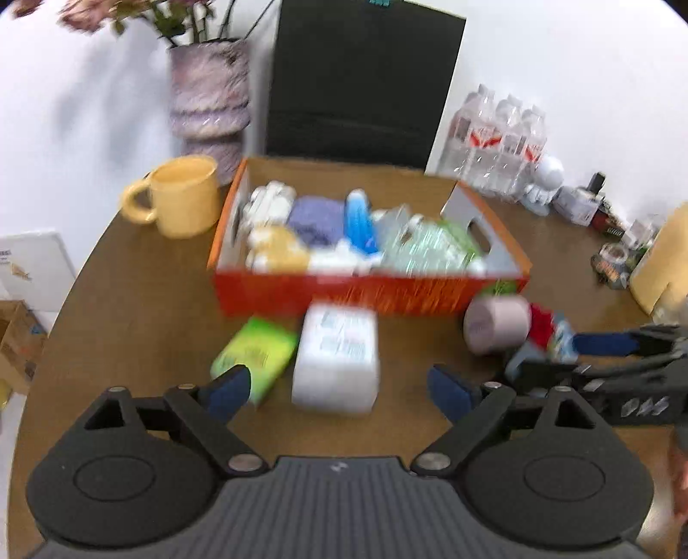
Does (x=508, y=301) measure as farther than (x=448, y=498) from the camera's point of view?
Yes

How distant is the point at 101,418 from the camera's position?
0.068 m

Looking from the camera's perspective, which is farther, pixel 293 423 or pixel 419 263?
pixel 419 263

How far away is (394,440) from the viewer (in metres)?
0.236

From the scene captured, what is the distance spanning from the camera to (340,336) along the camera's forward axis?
0.827ft

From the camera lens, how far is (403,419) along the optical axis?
251 mm

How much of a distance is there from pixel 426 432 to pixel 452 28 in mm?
479

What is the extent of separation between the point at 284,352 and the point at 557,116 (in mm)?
704

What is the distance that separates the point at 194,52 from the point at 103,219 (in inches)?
18.44

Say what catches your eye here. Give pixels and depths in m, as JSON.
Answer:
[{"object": "pink tape roll", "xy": [497, 322], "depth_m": 0.277}, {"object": "orange cardboard box", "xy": [370, 292], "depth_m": 0.286}, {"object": "white tissue pack", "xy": [338, 356], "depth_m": 0.237}, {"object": "purple vase", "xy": [209, 108], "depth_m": 0.358}, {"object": "green packet", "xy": [256, 351], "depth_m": 0.257}, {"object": "yellow mug", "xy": [182, 202], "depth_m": 0.338}]

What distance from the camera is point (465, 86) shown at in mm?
467

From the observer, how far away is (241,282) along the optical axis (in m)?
0.257

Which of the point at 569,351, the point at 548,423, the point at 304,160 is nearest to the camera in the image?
the point at 548,423

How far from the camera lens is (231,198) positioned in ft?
1.048

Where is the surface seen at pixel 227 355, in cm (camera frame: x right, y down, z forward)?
(-9.4, 5.3, 24.9)

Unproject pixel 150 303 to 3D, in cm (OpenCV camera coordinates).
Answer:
(-20.0, 1.4, 29.5)

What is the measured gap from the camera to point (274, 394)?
0.828 feet

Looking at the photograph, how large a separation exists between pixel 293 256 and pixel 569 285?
43.7 cm
